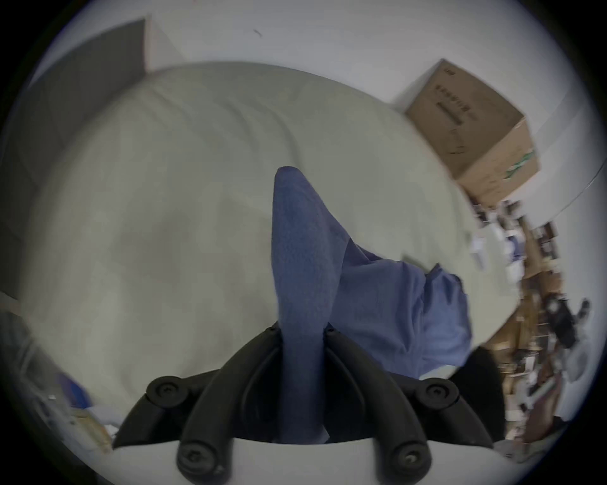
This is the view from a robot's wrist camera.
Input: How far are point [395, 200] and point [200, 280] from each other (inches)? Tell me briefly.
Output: The Euclidean distance from point [395, 200] to point [200, 280] measures 14.7 in.
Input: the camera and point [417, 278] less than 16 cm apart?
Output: No.
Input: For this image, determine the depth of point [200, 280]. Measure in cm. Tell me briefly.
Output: The depth of point [200, 280] is 18.9 cm.
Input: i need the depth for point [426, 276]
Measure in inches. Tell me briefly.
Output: Along the camera's viewing axis, point [426, 276] is 10.9 in out.
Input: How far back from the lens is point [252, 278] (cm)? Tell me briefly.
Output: In this image, the depth of point [252, 278] is roughly 20.7 cm.
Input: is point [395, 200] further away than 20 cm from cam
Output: Yes.
